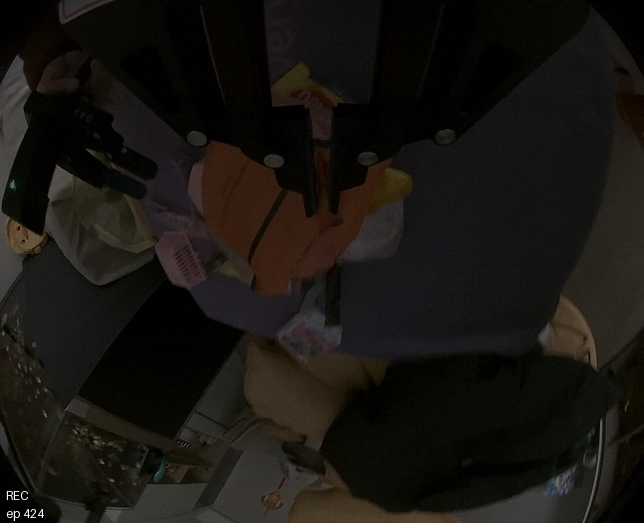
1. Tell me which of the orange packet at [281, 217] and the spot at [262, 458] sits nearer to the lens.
orange packet at [281, 217]
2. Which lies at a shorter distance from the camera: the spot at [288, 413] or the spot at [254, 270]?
spot at [254, 270]
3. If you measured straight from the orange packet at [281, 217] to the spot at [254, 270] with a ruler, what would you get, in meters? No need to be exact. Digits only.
0.05
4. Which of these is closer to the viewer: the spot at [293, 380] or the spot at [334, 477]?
spot at [293, 380]
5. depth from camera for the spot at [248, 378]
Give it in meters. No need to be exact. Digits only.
0.44
